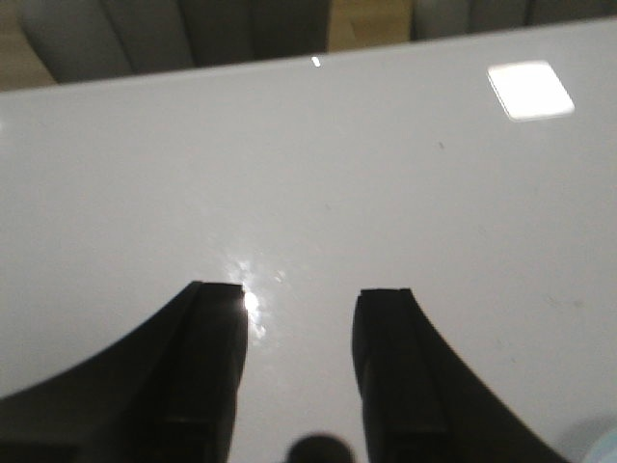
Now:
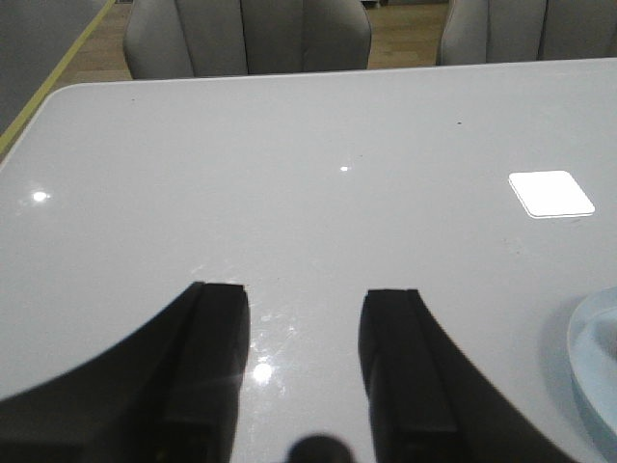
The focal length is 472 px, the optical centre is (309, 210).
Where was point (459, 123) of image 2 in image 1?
[441, 149]
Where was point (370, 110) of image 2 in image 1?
[337, 131]
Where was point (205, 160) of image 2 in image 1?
[141, 224]
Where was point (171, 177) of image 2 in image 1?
[100, 255]
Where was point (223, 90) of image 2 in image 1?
[158, 103]
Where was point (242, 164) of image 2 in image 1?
[186, 228]
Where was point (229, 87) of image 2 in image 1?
[166, 98]
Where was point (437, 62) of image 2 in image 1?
[414, 37]
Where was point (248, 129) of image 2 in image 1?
[191, 169]
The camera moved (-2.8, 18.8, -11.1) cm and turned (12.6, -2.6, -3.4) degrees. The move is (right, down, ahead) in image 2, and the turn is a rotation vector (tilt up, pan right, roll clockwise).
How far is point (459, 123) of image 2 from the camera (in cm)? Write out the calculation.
In image 1: (441, 149)
Lens distortion: small
Corrected for the turn = (441, 149) rotated by (-12.6, 2.6, 3.4) degrees = (464, 262)
Shift in y = 262 - 123 = 139 px
Pixels from centre = 262 - 210 = 52 px
Depth = (focal length × move down - pixels from centre × move ahead) / shift = (472 × 18.8 - 52 × (-11.1)) / 139 = (8873.6 - (-577.2)) / 139 = 9450.8 / 139 = 68.0 cm
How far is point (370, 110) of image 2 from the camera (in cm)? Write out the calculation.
In image 1: (337, 131)
Lens distortion: small
Corrected for the turn = (337, 131) rotated by (-12.6, 2.6, 3.4) degrees = (360, 238)
Shift in y = 238 - 110 = 128 px
Pixels from centre = 238 - 210 = 28 px
Depth = (focal length × move down - pixels from centre × move ahead) / shift = (472 × 18.8 - 28 × (-11.1)) / 128 = (8873.6 - (-310.8)) / 128 = 9184.4 / 128 = 71.8 cm
